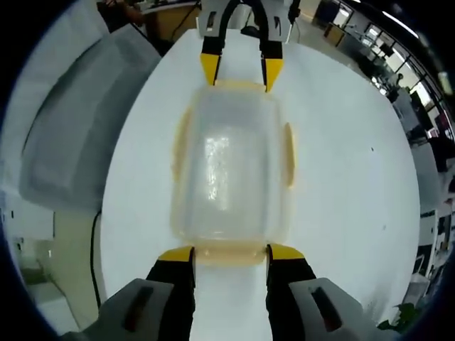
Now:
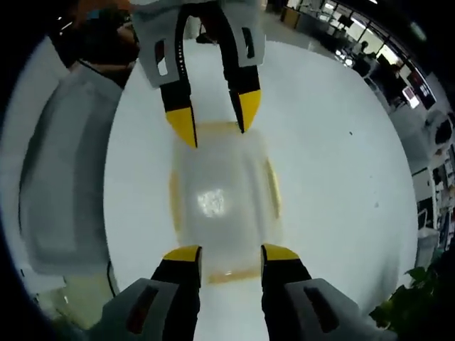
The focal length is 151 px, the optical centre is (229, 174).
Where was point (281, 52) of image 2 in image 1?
[319, 60]
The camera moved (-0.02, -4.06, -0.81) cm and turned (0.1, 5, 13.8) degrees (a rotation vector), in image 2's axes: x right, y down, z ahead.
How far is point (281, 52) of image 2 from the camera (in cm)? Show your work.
Same point in image 1: (319, 60)
Lens distortion: too large to triangulate
Depth ≈ 40.4 cm
